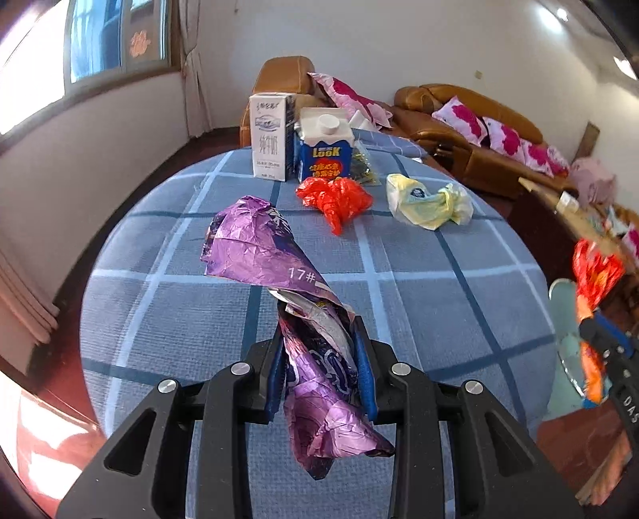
Which is closer to the camera if you compare the point at [429, 128] and the point at [310, 333]? Reply in plain English.
The point at [310, 333] is closest.
What is the direct line distance between the point at [201, 203] and the point at [521, 236]? Reply in plain English.
About 166.9 cm.
At what distance from the camera does the point at [385, 350] appear? Reply in plain English.
I'd say 8.8 cm.
Measure how far the point at [385, 350] and the point at [310, 333] are from each other. Reply in plain English.
Straight line: 3.1 cm.
camera to the point at [378, 97] distance pls
Reply in plain English.
204.5 cm, roughly.
From the camera's point of view, is the point at [521, 236] or the point at [201, 203] farther away? Reply in plain English.
The point at [521, 236], it's more distant.
The point at [166, 185] is how far from the camera? Reply in plain English.
Depth: 32.5 cm.
